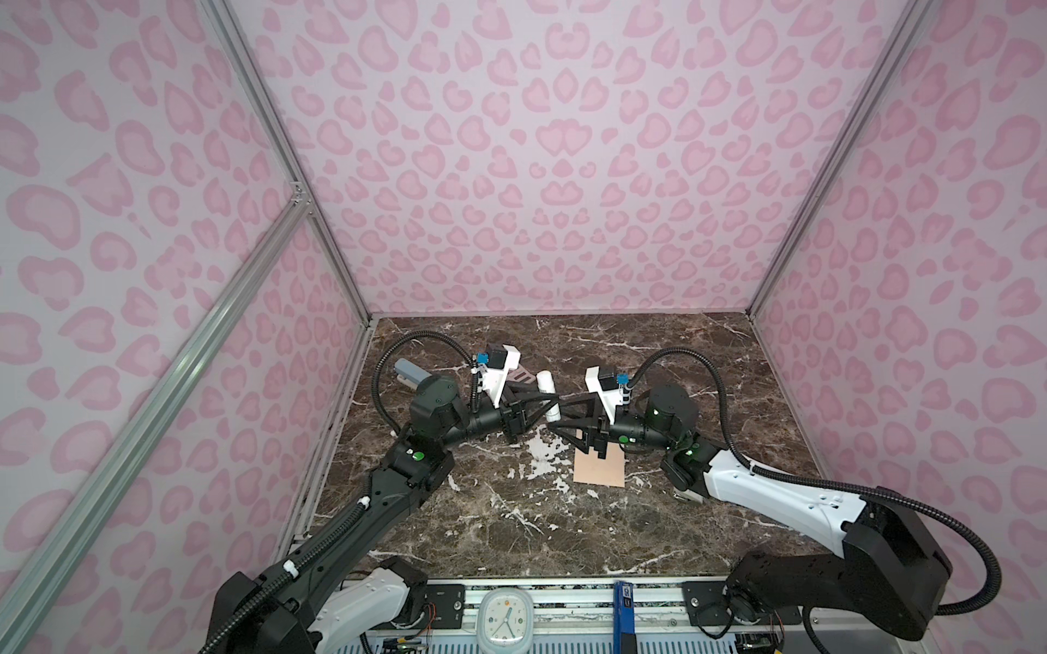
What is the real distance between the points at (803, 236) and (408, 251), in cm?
102.5
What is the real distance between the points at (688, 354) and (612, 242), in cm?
62.5
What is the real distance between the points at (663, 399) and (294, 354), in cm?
82.8
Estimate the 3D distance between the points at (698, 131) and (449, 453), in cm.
83.5
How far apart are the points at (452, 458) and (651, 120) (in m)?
0.790
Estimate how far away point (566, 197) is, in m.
0.990
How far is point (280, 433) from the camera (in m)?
0.891
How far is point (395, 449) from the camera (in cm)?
57.7
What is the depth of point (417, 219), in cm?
103.3
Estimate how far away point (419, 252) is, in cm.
110.5
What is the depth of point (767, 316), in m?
1.223
